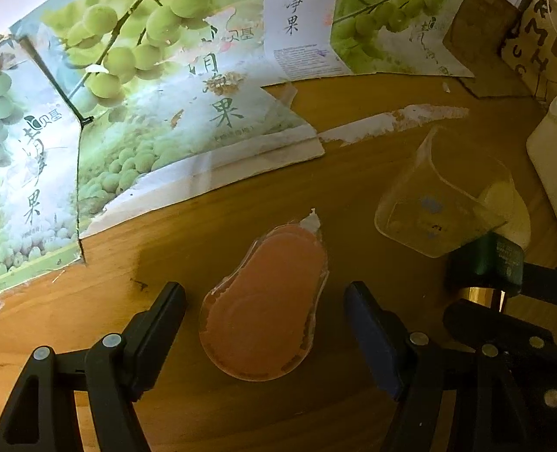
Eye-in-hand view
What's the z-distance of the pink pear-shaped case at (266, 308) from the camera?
Around 0.104 m.
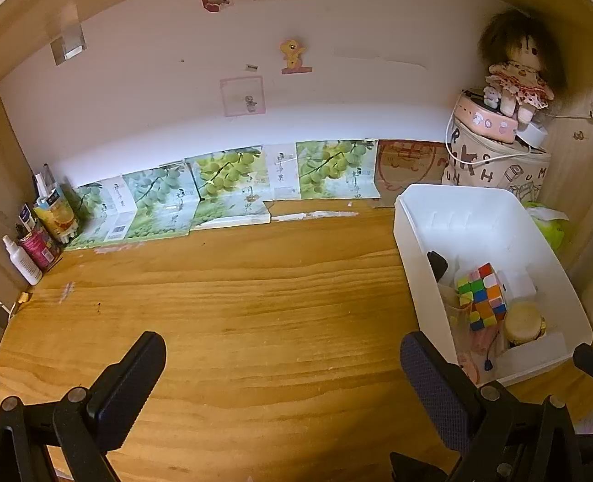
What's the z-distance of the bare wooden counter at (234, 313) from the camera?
Around 0.368 m.
